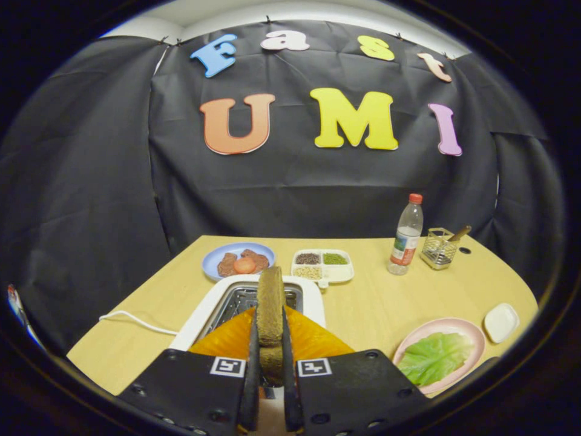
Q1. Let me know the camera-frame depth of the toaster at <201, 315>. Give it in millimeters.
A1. 144 millimeters

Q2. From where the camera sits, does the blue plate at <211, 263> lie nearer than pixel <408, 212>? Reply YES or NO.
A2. NO

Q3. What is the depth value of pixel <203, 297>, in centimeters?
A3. 36.4 centimeters

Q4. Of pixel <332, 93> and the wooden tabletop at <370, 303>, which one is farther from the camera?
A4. pixel <332, 93>

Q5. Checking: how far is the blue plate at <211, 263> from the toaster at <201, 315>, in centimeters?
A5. 39.8 centimeters

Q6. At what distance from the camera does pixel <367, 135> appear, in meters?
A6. 0.693 meters

